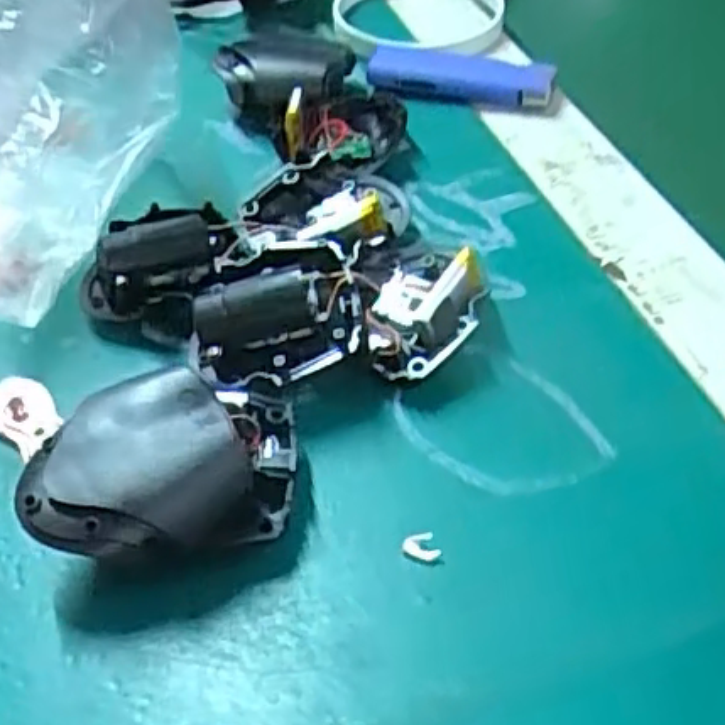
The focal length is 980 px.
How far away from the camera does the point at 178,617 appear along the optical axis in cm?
26.7

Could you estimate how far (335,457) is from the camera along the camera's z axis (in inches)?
11.88

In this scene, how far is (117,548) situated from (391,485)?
82 mm

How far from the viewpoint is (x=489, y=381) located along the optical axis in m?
0.318

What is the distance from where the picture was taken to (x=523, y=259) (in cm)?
36.3

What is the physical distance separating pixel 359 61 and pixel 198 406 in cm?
24.4

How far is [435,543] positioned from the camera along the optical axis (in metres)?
0.275

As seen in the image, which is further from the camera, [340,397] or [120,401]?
[340,397]

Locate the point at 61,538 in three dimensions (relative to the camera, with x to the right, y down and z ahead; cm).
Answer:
(-7.9, 4.6, 25.5)

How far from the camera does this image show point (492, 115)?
0.427m

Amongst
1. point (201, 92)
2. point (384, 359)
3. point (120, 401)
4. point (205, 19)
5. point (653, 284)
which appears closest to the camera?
point (120, 401)

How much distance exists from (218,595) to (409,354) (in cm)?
9.8

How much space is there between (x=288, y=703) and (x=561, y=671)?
2.69 inches

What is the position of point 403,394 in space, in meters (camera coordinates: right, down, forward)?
(0.013, 0.010, 0.314)

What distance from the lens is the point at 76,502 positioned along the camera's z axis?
255mm

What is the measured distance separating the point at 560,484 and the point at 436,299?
0.069m

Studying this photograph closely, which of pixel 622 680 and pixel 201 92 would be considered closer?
pixel 622 680

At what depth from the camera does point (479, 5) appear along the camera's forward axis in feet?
1.692

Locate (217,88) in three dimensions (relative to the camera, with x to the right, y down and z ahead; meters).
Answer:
(-0.064, -0.120, 0.430)

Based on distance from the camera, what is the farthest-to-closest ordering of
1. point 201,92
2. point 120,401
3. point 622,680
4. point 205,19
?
point 205,19 > point 201,92 > point 120,401 > point 622,680

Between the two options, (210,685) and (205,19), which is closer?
(210,685)

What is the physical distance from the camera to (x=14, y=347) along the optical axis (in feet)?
1.142

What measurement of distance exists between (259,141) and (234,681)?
24.8 cm
